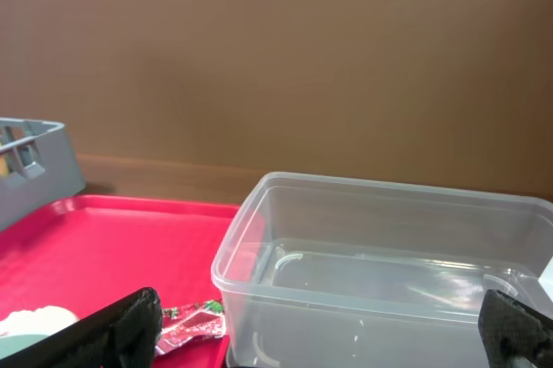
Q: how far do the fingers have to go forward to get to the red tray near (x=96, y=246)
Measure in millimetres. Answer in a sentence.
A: The forward offset of the red tray near (x=96, y=246) from the gripper's fingertips along the approach axis is 249 mm.
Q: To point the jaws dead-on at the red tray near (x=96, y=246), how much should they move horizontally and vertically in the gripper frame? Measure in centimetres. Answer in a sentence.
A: The in-plane displacement from the gripper axis to the red tray near (x=96, y=246) amounts to 26.6 cm to the left and 15.9 cm down.
